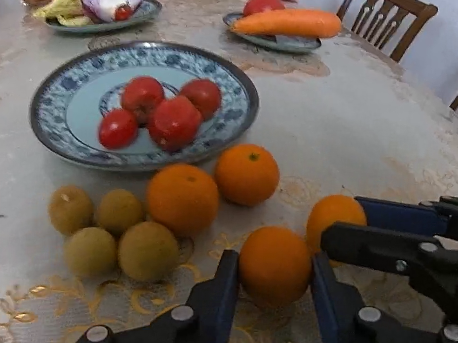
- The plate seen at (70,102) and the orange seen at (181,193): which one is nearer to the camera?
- the orange
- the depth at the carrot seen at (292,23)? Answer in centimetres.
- 32.9 centimetres
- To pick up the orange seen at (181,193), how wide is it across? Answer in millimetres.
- 35 millimetres
